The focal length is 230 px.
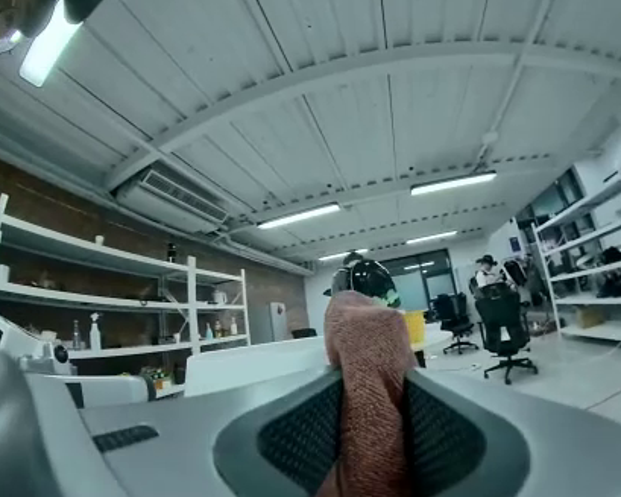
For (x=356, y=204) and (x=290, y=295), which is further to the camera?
(x=290, y=295)

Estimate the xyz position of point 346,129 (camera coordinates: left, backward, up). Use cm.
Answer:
(-32.9, -223.4, 123.2)

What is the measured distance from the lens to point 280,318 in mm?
4488

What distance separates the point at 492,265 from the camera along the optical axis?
9.629 ft

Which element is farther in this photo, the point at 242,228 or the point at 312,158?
the point at 242,228

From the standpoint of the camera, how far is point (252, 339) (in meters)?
4.228

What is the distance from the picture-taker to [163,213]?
2929mm

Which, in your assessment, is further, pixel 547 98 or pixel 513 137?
pixel 513 137

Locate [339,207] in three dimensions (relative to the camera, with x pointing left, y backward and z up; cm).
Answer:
(-37.6, -307.8, 55.6)

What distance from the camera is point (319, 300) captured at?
522.8cm

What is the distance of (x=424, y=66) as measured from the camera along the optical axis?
1.263 metres

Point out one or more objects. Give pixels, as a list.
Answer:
- cloth (368, 452)

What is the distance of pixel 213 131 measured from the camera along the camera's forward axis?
7.194ft

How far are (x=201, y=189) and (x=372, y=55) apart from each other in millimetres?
2556

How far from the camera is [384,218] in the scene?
4341mm

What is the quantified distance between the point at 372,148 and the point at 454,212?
2680 millimetres

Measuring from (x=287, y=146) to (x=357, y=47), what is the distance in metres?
1.297

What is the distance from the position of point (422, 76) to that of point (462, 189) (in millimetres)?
2409
